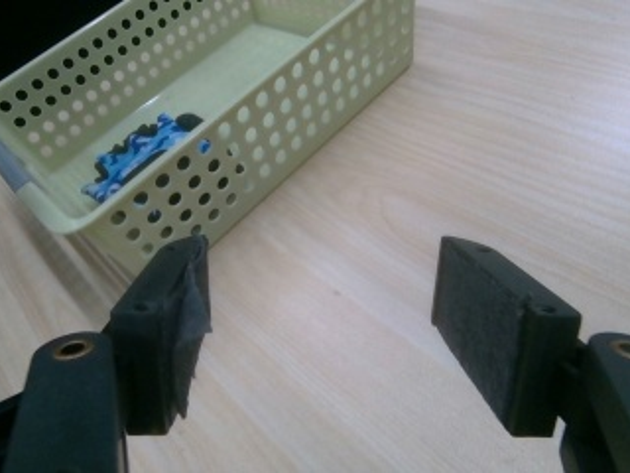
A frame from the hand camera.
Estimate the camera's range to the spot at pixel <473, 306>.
around 88 millimetres
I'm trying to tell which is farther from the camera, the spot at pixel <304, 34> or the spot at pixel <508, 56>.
the spot at pixel <304, 34>
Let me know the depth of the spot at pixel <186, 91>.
around 394 millimetres
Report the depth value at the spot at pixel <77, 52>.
around 339 millimetres
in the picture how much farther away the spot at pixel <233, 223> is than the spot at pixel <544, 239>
around 44 millimetres
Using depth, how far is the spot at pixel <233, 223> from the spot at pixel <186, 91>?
around 183 millimetres
